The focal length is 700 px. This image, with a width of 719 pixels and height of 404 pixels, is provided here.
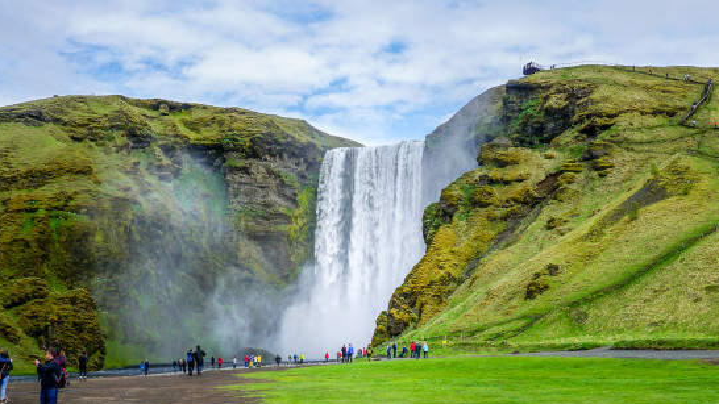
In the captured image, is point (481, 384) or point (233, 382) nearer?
point (481, 384)

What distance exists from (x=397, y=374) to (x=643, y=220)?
3879 centimetres

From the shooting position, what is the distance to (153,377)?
190 ft

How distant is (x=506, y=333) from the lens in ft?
196

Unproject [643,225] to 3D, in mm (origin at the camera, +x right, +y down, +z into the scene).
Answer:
(28284, 2417, 66759)

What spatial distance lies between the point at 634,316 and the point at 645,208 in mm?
19713

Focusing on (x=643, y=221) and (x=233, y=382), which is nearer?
(x=233, y=382)

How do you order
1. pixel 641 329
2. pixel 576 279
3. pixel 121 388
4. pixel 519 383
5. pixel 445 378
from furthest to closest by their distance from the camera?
pixel 576 279 > pixel 641 329 > pixel 121 388 > pixel 445 378 > pixel 519 383

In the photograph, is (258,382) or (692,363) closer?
(692,363)

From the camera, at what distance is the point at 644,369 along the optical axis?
105 ft

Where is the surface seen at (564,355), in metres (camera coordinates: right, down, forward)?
(13.66, 10.24, 45.46)

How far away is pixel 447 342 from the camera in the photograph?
63187mm

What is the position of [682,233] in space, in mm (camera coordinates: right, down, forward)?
(29969, 2992, 61678)

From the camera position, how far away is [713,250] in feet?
181

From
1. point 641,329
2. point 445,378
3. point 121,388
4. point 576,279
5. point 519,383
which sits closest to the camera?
point 519,383

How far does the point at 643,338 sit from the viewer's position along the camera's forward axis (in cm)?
4796

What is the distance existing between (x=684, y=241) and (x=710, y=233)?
2388 millimetres

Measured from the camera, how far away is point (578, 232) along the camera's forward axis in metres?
72.8

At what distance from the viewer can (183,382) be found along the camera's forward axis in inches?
1833

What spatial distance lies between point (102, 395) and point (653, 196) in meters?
56.6

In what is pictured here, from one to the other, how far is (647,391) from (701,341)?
22.2m

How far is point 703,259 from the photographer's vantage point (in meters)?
54.6

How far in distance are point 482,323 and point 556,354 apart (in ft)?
56.0
